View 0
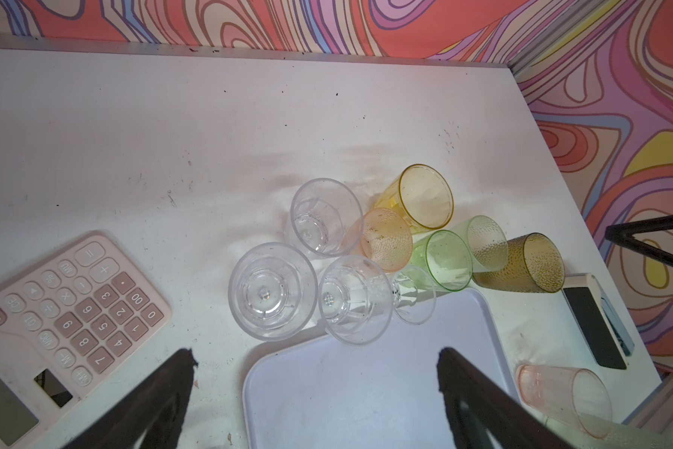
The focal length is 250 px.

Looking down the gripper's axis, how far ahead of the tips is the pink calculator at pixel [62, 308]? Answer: Roughly 12 cm
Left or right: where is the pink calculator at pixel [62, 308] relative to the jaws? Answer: Left
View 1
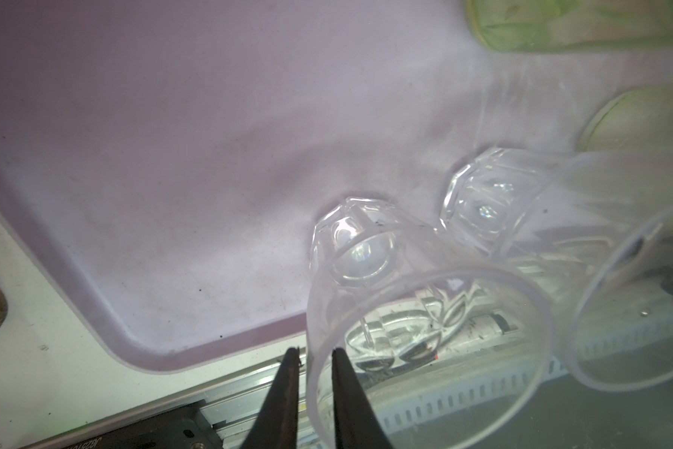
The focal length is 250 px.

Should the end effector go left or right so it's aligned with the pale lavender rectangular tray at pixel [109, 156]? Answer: Left
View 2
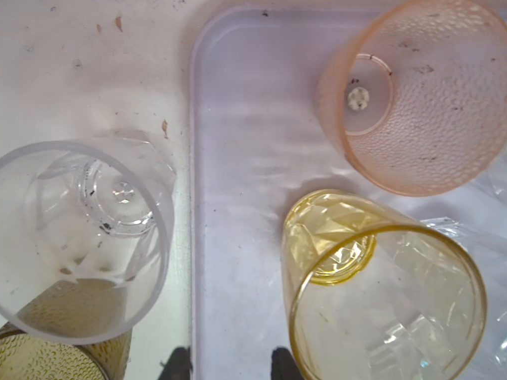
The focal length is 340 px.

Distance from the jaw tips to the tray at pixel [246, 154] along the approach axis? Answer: Roughly 14 cm
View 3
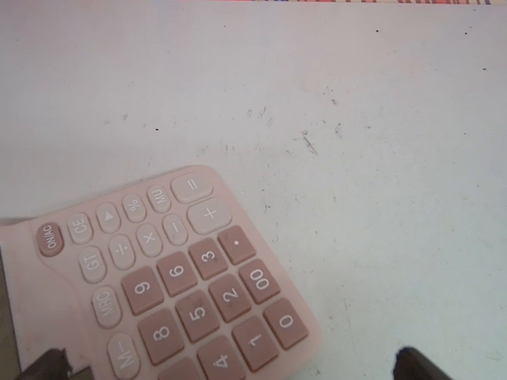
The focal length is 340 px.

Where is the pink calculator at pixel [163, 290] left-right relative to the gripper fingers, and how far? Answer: Left by 3 cm
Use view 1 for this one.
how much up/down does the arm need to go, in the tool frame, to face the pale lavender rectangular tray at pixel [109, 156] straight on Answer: Up by 6 cm
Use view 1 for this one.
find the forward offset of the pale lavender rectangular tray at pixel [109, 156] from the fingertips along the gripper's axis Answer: Roughly 7 cm
